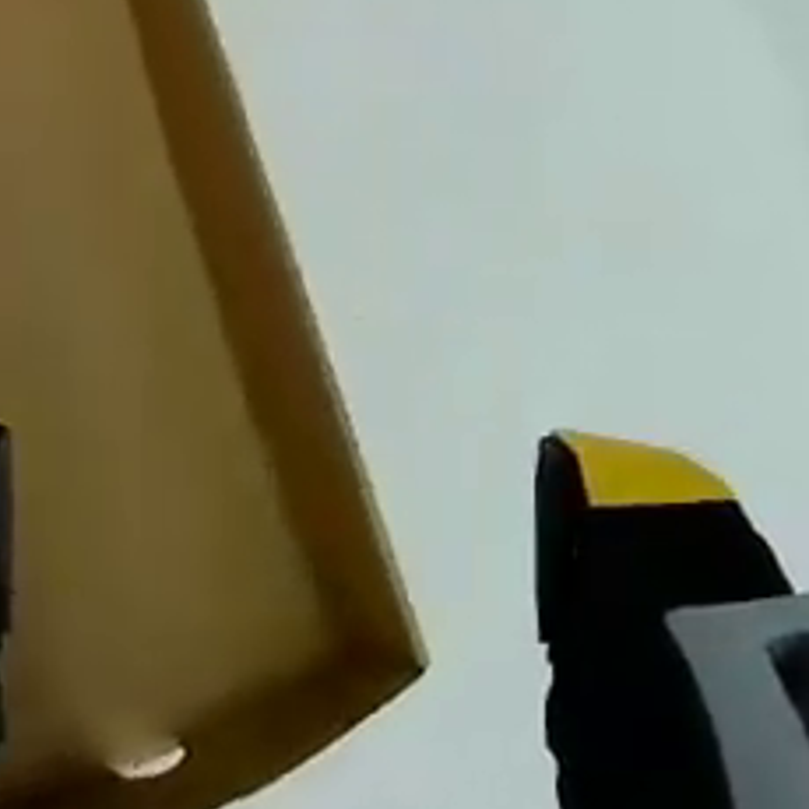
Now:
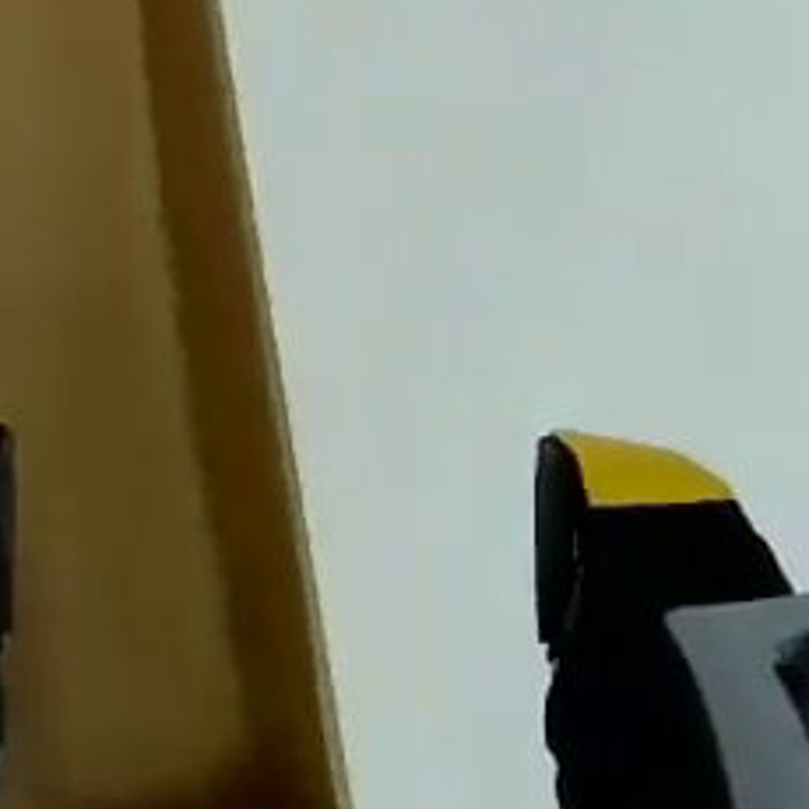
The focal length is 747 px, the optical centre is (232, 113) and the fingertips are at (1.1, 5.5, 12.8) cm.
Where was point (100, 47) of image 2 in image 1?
[103, 44]
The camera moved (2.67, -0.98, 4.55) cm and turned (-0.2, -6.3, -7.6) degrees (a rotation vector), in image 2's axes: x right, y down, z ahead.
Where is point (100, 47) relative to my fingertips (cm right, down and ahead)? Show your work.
In image 1: (103, 44)
Lens distortion: small
Corrected for the turn = (103, 44) rotated by (0.2, 6.3, 7.6) degrees = (196, 31)
Disparity in x = 196 - 100 = 96 px
Pixels from centre = 196 - 232 = -36 px
Depth = (focal length * move right - pixels from centre * move ahead) / disparity = (747 * 2.67 - (-36) * 4.55) / 96 = (1994.49 - (-163.8)) / 96 = 2158.29 / 96 = 22.5 cm
Right of the camera = (x - centre x) * depth / focal length = (100 - 232) * 22.5 / 747 = -4.0 cm
Down from the camera = (y - centre y) * depth / focal length = (47 - 113) * 22.5 / 747 = -2.0 cm
From the fingertips = (right, down, depth) - fingertips = (-4.0, -2.0, 22.5) - (1.1, 5.5, 12.8) = (-5.1, -7.5, 9.7) cm
Would the fingertips close on that exact spot? no
